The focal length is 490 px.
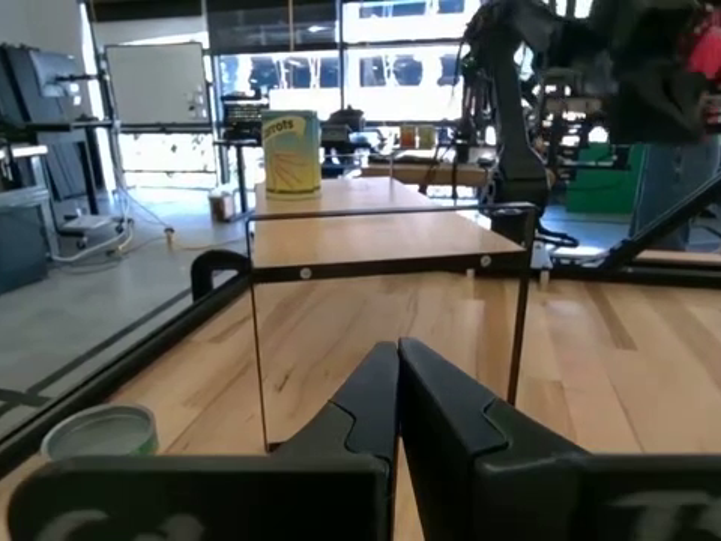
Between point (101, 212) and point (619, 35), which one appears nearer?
point (619, 35)

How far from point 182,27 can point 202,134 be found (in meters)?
1.015

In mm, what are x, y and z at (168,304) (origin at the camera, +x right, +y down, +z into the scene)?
(-1138, 201, 2855)

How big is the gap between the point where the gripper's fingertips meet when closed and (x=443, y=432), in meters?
0.039

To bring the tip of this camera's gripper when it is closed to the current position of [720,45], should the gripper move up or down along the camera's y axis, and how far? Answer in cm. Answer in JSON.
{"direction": "up", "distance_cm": 20.4}

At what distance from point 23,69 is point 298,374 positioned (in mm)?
4423

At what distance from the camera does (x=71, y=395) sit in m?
0.409

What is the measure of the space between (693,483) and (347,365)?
466mm

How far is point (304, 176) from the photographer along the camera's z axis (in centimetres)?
55.1

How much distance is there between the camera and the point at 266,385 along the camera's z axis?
18.11 inches

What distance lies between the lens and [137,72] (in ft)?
13.539

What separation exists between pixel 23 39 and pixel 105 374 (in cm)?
494.5

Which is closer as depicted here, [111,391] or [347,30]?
[111,391]

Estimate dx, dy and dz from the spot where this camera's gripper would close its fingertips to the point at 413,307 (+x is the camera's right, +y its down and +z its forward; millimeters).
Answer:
(60, 28, 524)

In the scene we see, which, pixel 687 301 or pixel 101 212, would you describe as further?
pixel 101 212

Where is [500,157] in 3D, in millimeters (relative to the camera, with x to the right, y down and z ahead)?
(198, -160, 695)

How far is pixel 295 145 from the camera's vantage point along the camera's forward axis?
0.534m

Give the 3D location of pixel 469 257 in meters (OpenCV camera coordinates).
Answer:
(0.078, -0.009, 0.353)

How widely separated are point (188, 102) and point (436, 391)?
14.929 feet

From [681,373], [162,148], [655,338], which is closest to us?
[681,373]

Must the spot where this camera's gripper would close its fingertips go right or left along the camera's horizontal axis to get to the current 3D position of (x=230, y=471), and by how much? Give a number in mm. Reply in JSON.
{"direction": "left", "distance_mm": 17}

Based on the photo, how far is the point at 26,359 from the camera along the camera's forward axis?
2.218 meters

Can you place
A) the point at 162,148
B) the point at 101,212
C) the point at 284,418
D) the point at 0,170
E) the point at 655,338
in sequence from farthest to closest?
the point at 162,148, the point at 101,212, the point at 0,170, the point at 655,338, the point at 284,418

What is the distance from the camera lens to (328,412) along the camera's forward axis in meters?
0.071

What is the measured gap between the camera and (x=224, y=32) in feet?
14.024

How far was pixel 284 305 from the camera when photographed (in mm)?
641

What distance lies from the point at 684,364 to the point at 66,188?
4.190m
